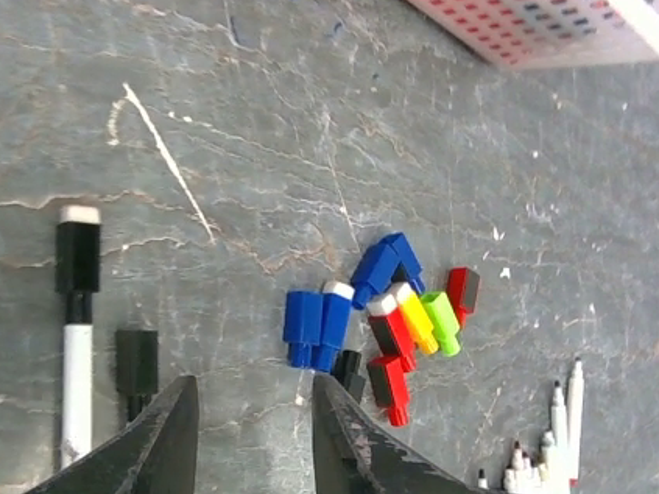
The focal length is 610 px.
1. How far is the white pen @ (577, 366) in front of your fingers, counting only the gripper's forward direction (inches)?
5.9 inches.
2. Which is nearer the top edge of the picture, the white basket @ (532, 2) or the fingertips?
The white basket @ (532, 2).
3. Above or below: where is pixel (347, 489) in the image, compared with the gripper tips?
Below.
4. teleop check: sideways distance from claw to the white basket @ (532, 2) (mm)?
Right by 129 millimetres.
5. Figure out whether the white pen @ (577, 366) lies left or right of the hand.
Right.
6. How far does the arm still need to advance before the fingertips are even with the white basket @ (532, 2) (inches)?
8.2 inches.
